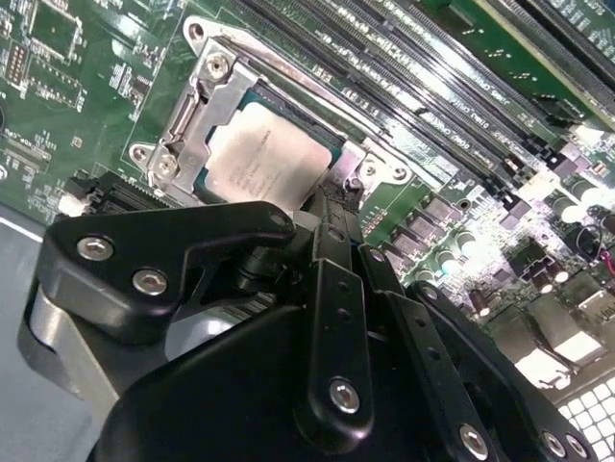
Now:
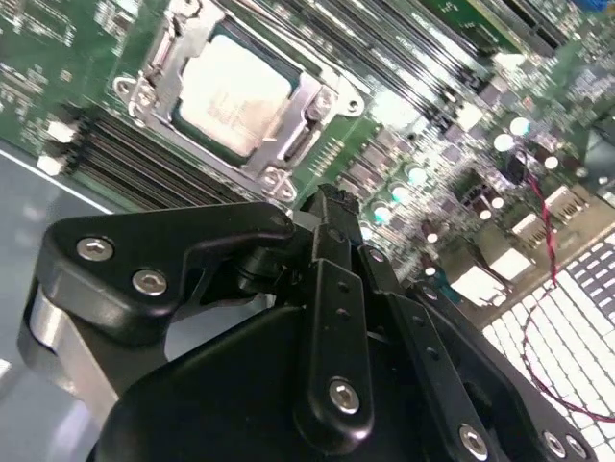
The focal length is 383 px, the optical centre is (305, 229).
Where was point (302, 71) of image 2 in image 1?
[344, 139]
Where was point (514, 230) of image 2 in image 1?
[580, 306]
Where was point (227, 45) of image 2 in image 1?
[260, 112]
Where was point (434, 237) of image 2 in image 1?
[486, 310]
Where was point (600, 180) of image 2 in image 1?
out of view
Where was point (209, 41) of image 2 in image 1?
[239, 109]
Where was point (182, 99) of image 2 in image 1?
[207, 169]
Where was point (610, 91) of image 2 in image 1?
out of view
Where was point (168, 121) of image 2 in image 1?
[191, 192]
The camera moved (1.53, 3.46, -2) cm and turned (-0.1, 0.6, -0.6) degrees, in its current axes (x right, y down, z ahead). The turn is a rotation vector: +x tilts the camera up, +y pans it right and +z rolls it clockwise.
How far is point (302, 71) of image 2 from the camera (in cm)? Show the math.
Match in image 1: (344, 139)
Lens distortion: small
With the camera's turn undone = (344, 139) rotated by (0.1, -0.6, 0.6) degrees = (341, 139)
Parallax in y = 139 - 71 = 68 px
Pixels from centre = 139 - 229 = -90 px
Depth = (focal length * move down - pixels from centre * move ahead) / parallax = (383 * 3.46 - (-90) * (-2)) / 68 = (1325.18 - 180) / 68 = 1145.18 / 68 = 16.8 cm
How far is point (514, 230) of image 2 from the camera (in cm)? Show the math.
Match in image 1: (580, 306)
Lens distortion: small
With the camera's turn undone = (580, 306) rotated by (0.1, -0.6, 0.6) degrees = (573, 308)
Parallax in y = 308 - 230 = 78 px
Pixels from centre = 308 - 229 = 79 px
Depth = (focal length * move down - pixels from centre * move ahead) / parallax = (383 * 3.46 - 79 * (-2)) / 78 = (1325.18 - (-158)) / 78 = 1483.18 / 78 = 19.0 cm
